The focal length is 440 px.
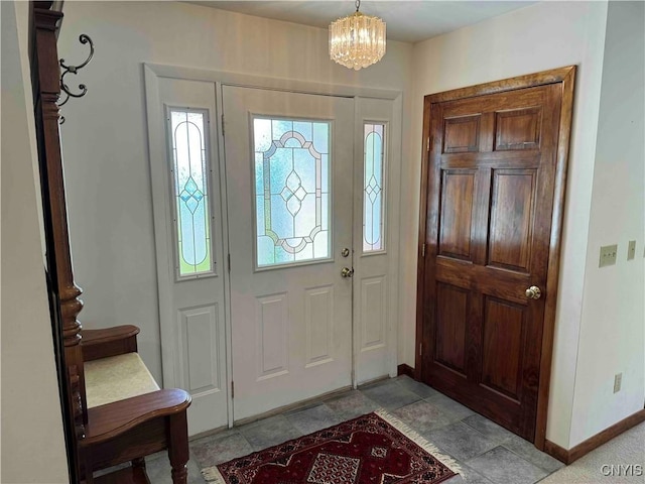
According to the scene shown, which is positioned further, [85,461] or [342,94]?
[342,94]

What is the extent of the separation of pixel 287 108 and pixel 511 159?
1290mm

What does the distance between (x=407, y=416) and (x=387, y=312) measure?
733mm

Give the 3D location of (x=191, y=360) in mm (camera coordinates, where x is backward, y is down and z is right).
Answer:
(-2486, 667, -735)

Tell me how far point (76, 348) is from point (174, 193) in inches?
52.1

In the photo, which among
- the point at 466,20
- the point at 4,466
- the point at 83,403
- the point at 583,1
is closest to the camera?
the point at 4,466

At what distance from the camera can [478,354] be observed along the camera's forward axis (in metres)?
2.75

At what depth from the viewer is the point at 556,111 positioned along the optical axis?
2199 millimetres

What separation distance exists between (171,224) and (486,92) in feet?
6.26

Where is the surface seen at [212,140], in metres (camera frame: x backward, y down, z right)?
(-2.36, -0.54, -0.59)

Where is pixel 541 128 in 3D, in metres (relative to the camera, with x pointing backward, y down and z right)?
(-2.28, -0.58, 1.13)

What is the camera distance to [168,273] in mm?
2334

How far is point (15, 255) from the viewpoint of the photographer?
786 mm

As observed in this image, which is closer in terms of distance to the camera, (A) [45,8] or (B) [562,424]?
(A) [45,8]

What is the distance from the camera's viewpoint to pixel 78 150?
2.05 metres

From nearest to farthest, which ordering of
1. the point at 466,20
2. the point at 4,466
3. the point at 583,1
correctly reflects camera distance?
1. the point at 4,466
2. the point at 583,1
3. the point at 466,20

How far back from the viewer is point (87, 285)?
2.16 m

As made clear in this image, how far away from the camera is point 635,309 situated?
8.08ft

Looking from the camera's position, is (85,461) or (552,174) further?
(552,174)

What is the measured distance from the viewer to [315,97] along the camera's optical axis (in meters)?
2.65

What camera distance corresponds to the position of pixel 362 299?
3.06 m

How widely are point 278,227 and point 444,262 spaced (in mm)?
1118

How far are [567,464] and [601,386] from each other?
45cm
